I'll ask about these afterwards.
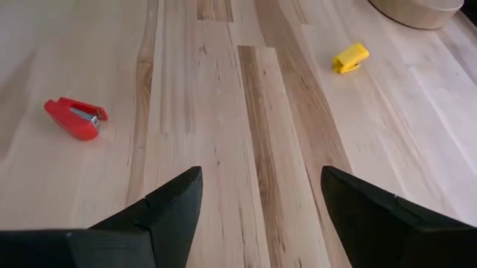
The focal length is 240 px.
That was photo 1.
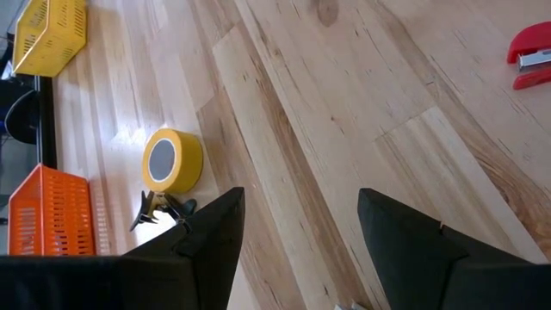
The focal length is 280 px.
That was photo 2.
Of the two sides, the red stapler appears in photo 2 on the right.
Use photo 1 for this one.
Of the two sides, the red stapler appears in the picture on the left.
